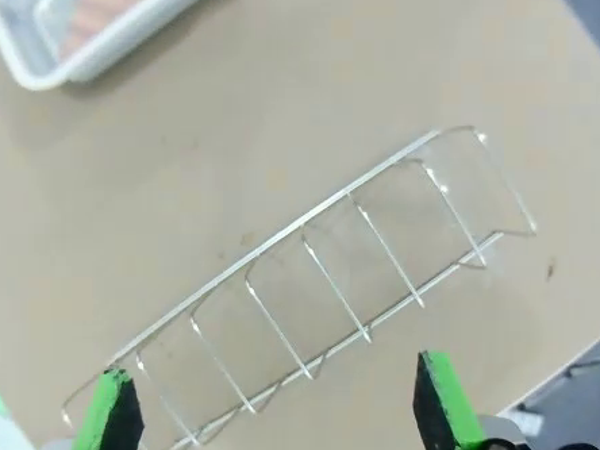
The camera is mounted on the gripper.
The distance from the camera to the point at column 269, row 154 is 35.3 cm.
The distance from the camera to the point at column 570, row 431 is 120.2 cm.
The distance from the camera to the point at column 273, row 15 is 34.9 cm.
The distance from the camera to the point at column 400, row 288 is 34.6 cm.
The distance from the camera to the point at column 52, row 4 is 36.3 cm.
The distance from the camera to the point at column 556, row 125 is 33.3 cm.
